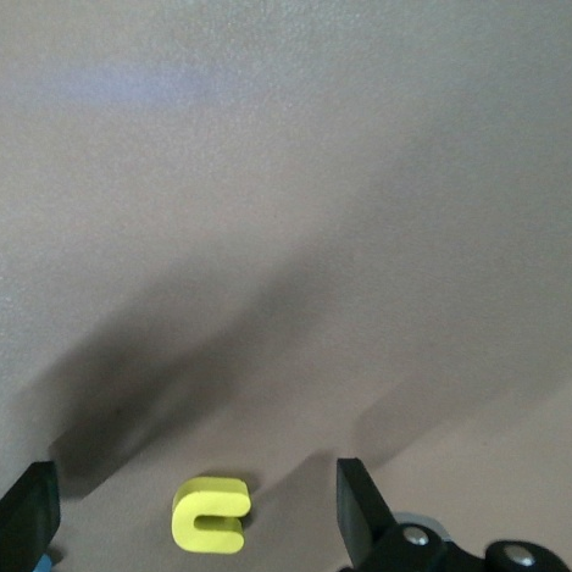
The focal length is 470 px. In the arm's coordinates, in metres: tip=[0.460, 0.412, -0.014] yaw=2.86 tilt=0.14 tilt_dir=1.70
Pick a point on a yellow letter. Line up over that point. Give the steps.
Yellow letter: pixel (209, 505)
Going straight down, the gripper lands at: (198, 466)
Gap right in the picture ≈ 0.004 m
Gap up in the picture ≈ -0.003 m
Picture right, in the arm's axes = (cos(yaw), sin(yaw)) = (cos(2.86), sin(2.86)) = (-0.961, 0.278)
Picture up, in the arm's axes = (-sin(yaw), cos(yaw)) = (-0.278, -0.961)
Move = gap right × picture right + gap up × picture up = 0.004 × (-0.961, 0.278) + (-0.003) × (-0.278, -0.961) = (-0.003, 0.004) m
Target = tip + move = (0.460, 0.412) + (-0.003, 0.004) = (0.457, 0.416) m
Distance to move = √((-0.003)² + 0.004²) = 0.005 m
Lined up already (within 0.02 m)? 0.005 < 0.02, so yes
